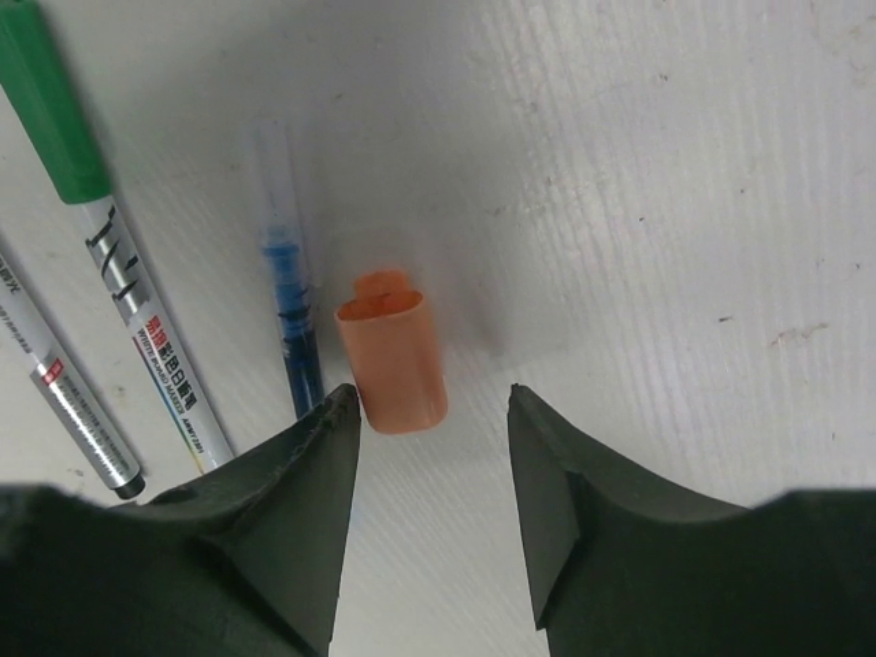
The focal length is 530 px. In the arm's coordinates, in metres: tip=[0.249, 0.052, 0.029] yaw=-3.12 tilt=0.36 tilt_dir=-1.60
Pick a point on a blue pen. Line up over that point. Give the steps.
Blue pen: pixel (268, 167)
Where the gripper would land: (435, 395)
Gap right in the picture ≈ -0.039 m
Gap up in the picture ≈ 0.061 m
Picture right, in the arm's axes = (cos(yaw), sin(yaw)) = (cos(-3.12), sin(-3.12)) = (-1.000, -0.022)
Picture up, in the arm's axes = (-sin(yaw), cos(yaw)) = (0.022, -1.000)
Move = gap right · picture right + gap up · picture up = -0.039 · (-1.000, -0.022) + 0.061 · (0.022, -1.000) = (0.040, -0.060) m
Target = tip + move = (0.249, 0.052) + (0.040, -0.060) = (0.289, -0.008) m
Length of the move = √(0.040² + (-0.060)²) = 0.072 m
Lined up already (within 0.02 m)? 0.072 ≥ 0.02, so no
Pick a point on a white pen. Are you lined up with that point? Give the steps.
White pen: pixel (56, 377)
Where the gripper would land: (435, 395)
Gap right in the picture ≈ -0.106 m
Gap up in the picture ≈ 0.005 m
Picture right, in the arm's axes = (cos(yaw), sin(yaw)) = (cos(-3.12), sin(-3.12)) = (-1.000, -0.022)
Picture up, in the arm's axes = (-sin(yaw), cos(yaw)) = (0.022, -1.000)
Move = gap right · picture right + gap up · picture up = -0.106 · (-1.000, -0.022) + 0.005 · (0.022, -1.000) = (0.106, -0.003) m
Target = tip + move = (0.249, 0.052) + (0.106, -0.003) = (0.355, 0.049) m
Length of the move = √(0.106² + (-0.003)²) = 0.106 m
Lined up (within 0.02 m)? 0.106 ≥ 0.02, so no
